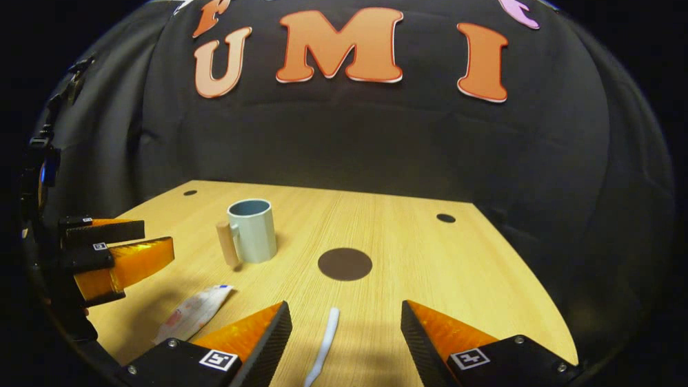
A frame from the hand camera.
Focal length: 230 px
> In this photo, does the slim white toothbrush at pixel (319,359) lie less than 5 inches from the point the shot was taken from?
no
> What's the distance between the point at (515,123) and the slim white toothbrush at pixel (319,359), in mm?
747 millimeters
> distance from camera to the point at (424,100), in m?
0.527 meters
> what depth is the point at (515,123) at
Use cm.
46.7 centimeters
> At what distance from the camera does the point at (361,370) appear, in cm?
15.7 centimeters
